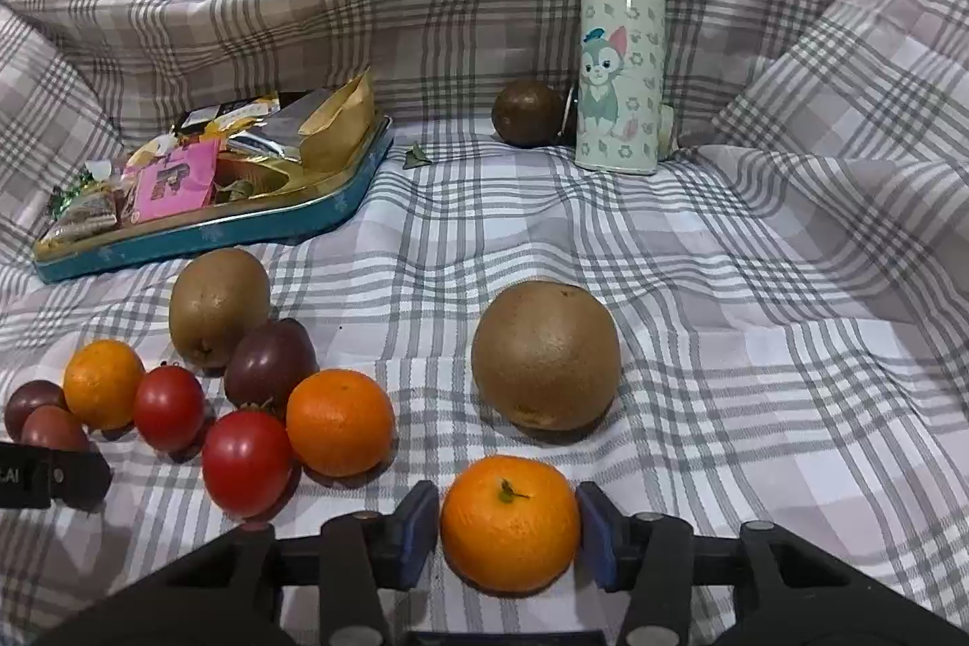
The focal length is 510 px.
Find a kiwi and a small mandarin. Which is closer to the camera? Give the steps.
Kiwi: pixel (545, 354), depth ≈ 16.7 cm
Small mandarin: pixel (508, 523), depth ≈ 12.0 cm
Depths: 12.0 < 16.7
Answer: small mandarin
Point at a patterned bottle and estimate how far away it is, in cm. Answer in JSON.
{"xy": [619, 62], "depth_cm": 30.3}
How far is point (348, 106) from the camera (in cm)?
31.0
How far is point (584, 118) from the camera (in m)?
0.340
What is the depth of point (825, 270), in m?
0.268
